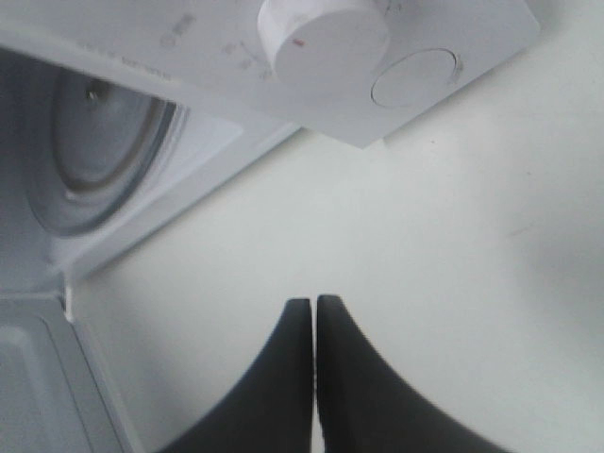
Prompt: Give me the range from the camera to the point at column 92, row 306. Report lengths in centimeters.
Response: 41 cm

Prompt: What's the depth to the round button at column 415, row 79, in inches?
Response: 7 in

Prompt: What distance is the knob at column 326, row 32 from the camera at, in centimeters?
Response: 13 cm

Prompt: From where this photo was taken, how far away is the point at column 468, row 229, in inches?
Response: 8 in

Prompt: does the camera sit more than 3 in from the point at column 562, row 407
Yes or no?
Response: yes

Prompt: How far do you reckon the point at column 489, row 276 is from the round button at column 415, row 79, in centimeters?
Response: 9 cm

